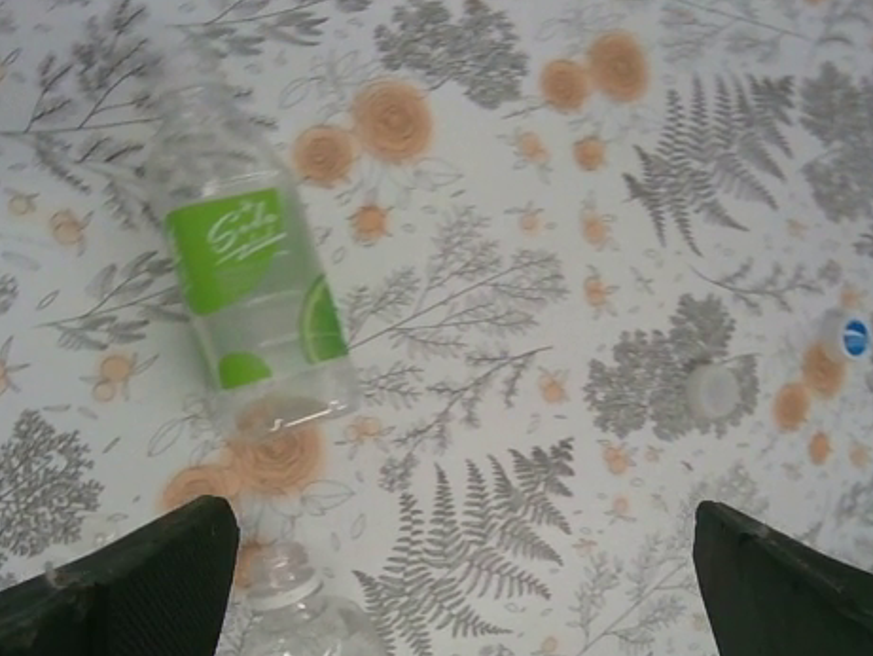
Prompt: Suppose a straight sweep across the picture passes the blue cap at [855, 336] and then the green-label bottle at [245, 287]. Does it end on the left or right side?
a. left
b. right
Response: a.

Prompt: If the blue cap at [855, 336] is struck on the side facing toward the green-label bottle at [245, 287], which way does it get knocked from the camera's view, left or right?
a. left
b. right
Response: b.

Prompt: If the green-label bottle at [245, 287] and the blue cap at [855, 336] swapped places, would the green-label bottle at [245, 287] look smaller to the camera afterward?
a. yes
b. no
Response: a.

